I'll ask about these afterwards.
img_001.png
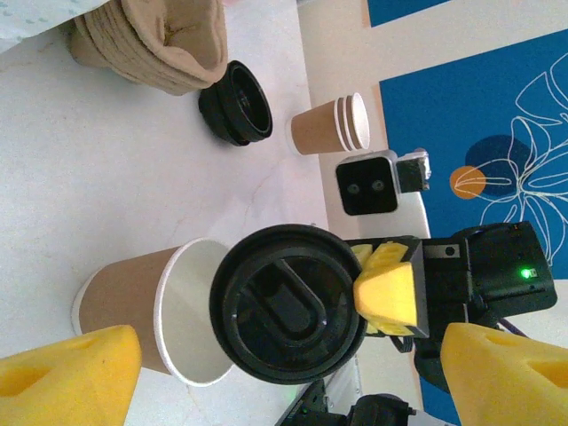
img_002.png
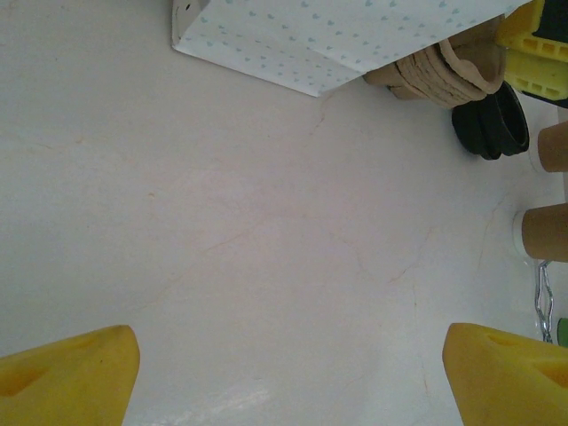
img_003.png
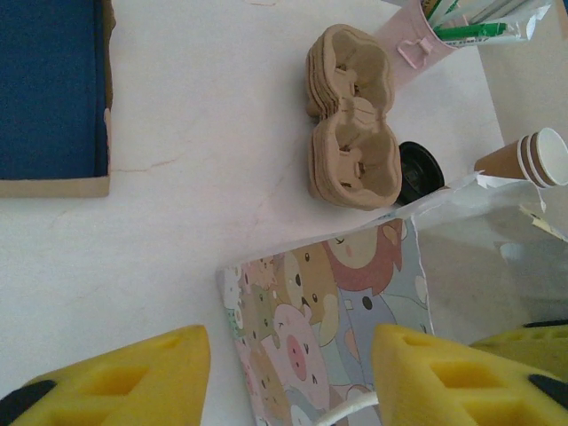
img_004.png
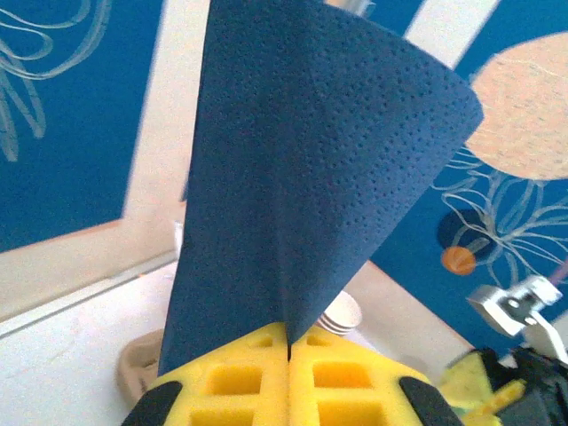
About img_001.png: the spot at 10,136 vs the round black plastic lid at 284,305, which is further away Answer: the spot at 10,136
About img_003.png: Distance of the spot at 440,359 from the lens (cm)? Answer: approximately 7.0 centimetres
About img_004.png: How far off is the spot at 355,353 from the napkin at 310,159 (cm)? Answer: approximately 4.1 centimetres
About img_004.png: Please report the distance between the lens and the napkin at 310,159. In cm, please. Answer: approximately 7.3 centimetres
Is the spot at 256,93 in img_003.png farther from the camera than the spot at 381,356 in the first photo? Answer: no
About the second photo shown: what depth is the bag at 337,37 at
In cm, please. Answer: approximately 18.4 centimetres
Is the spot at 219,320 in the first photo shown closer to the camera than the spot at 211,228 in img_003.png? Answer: yes
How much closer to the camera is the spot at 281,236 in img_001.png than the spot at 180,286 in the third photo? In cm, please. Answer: 15.1 centimetres
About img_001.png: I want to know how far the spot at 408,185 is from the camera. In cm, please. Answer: approximately 24.6 centimetres
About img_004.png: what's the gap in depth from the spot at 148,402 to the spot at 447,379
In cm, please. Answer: approximately 30.0 centimetres
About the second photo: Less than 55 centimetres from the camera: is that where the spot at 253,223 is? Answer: yes
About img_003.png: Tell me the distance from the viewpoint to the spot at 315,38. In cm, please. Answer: approximately 49.0 centimetres
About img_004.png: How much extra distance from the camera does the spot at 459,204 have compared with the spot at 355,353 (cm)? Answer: approximately 60.6 centimetres
